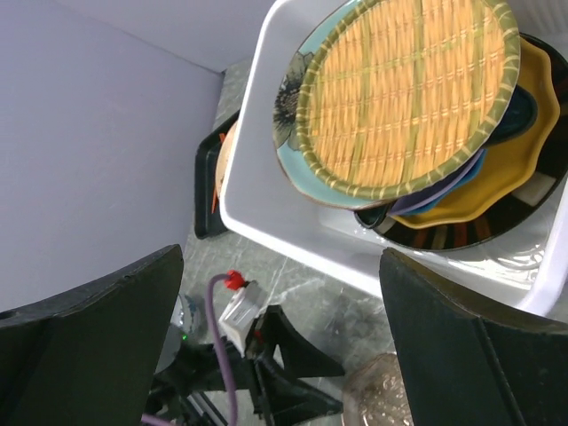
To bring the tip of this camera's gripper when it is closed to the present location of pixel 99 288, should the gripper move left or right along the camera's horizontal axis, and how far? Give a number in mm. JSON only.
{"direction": "left", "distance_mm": 47}

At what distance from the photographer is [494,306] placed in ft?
0.28

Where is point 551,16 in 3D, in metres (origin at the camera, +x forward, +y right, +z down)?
(0.301, 0.227, -0.170)

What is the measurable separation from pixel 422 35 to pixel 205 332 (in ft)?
2.18

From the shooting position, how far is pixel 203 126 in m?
0.89

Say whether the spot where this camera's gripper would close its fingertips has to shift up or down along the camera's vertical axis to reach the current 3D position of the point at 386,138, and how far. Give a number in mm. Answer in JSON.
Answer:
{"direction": "up", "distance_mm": 76}

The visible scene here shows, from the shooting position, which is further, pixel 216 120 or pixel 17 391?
pixel 216 120

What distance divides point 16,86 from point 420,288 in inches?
32.17

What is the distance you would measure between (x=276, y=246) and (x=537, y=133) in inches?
9.35

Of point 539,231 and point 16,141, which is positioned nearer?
point 539,231

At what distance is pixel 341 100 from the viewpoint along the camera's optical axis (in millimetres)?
309

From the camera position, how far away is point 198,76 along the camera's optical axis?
0.86 metres

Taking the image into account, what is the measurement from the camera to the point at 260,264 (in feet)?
2.05

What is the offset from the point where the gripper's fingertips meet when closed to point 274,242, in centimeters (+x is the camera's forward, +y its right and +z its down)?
(18.7, -1.0, 1.2)

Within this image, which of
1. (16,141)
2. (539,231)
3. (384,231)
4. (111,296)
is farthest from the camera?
(16,141)

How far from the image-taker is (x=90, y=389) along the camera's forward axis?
83mm

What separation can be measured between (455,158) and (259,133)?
0.26 meters

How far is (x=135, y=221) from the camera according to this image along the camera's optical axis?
81.4 centimetres

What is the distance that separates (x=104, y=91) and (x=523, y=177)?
77.8 cm

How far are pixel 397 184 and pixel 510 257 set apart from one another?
150 millimetres

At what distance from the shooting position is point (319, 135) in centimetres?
31.3

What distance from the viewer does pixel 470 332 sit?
0.07 metres

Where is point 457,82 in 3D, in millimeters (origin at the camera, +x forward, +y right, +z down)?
(243, 117, -91)

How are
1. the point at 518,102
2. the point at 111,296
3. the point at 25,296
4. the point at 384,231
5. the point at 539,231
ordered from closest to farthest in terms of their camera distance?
the point at 111,296, the point at 518,102, the point at 539,231, the point at 384,231, the point at 25,296

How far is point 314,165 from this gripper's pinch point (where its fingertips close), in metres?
0.17

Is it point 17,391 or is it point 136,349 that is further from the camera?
point 136,349

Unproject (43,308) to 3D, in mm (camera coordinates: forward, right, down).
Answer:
(81, -58, 23)
